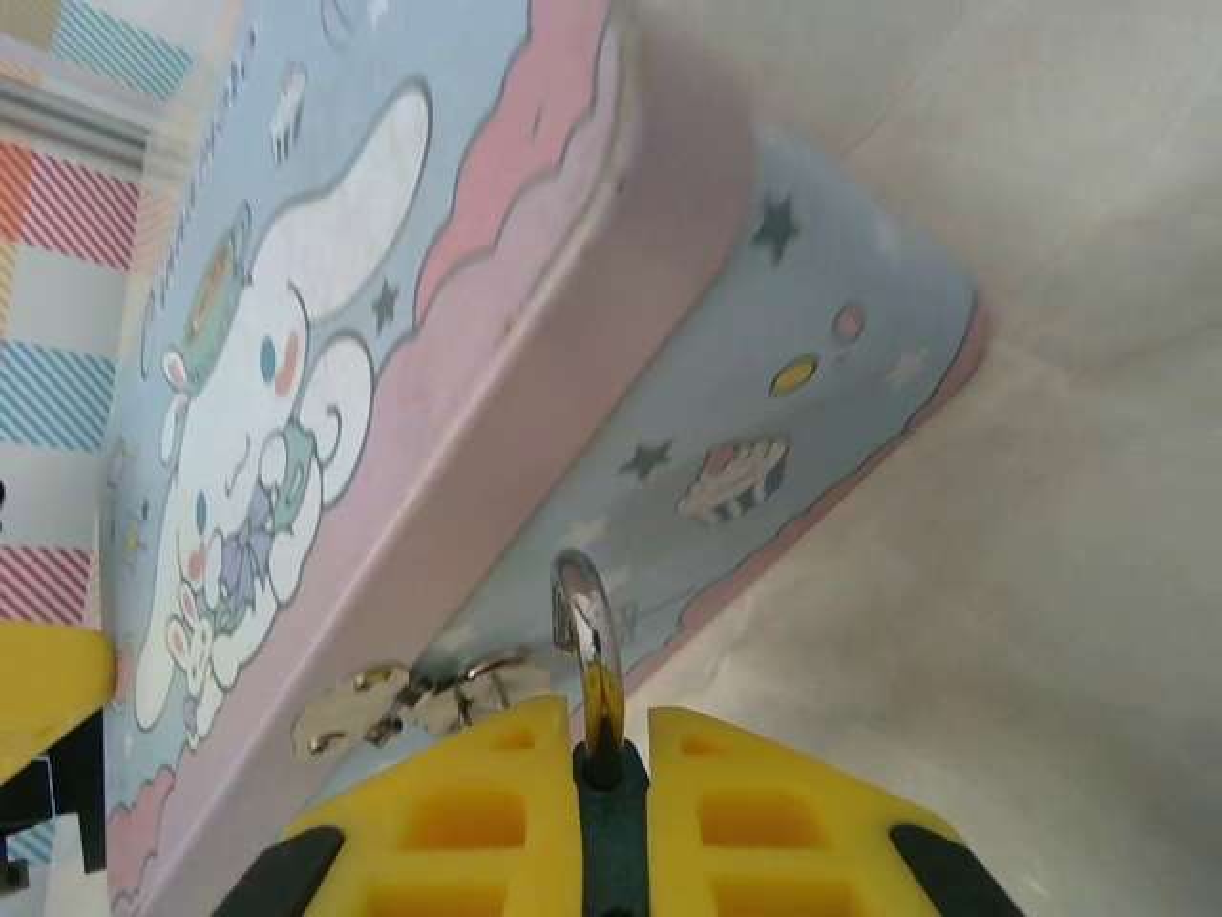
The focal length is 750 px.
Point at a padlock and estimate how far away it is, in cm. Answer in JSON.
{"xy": [478, 694], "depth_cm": 11.1}
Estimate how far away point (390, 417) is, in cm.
7.9
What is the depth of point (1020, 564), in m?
0.101
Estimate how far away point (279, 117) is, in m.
0.116
